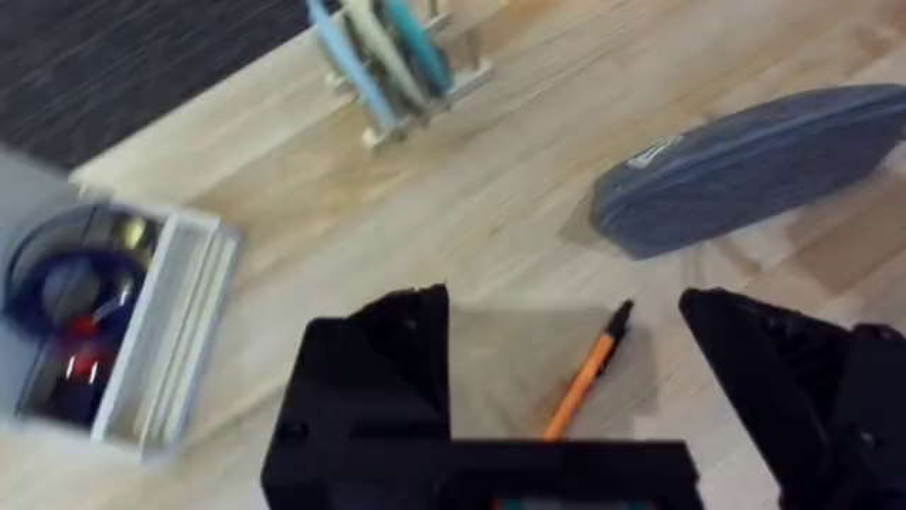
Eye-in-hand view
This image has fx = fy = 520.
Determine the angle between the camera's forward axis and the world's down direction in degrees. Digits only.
13
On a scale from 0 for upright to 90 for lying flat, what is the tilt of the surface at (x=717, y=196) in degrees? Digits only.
24
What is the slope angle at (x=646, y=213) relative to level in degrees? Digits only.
68
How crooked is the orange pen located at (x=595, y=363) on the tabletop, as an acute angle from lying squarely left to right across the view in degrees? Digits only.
56
